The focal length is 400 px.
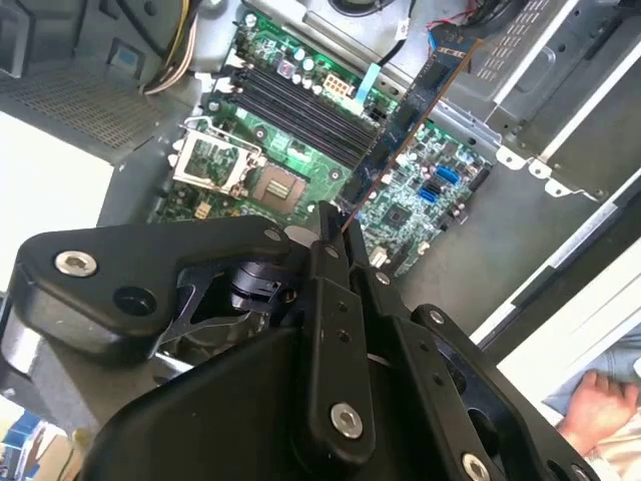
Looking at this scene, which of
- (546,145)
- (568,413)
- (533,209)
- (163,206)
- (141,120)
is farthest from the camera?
(568,413)

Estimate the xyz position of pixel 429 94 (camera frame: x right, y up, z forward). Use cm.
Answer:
(3.7, 4.9, 13.3)

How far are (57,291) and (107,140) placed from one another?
0.19 m

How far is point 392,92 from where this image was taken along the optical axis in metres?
0.34

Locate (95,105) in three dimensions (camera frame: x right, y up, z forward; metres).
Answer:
(-0.144, 0.086, 0.251)

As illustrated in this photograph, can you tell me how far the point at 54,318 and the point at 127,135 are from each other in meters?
0.21

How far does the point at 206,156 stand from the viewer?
350 mm

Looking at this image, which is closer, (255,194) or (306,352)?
(306,352)

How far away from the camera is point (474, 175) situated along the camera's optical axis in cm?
35.7

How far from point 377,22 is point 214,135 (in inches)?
6.23

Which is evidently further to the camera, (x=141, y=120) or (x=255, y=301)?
(x=141, y=120)

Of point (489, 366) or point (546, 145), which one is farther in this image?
point (546, 145)

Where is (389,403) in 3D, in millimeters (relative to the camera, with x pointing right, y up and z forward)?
(14, -33, 80)

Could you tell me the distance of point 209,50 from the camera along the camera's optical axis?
0.32 m

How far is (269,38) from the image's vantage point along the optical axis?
0.30m

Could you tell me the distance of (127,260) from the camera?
0.08 m

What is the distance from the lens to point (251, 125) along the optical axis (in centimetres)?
33.7

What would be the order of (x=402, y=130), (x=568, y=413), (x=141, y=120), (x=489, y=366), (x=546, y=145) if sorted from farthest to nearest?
(x=568, y=413), (x=141, y=120), (x=546, y=145), (x=402, y=130), (x=489, y=366)

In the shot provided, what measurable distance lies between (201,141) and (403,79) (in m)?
0.18

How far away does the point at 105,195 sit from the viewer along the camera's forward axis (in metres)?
0.22

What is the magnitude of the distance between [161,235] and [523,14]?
0.23 metres

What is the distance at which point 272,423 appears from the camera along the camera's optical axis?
0.07m

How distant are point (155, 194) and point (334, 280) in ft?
1.01
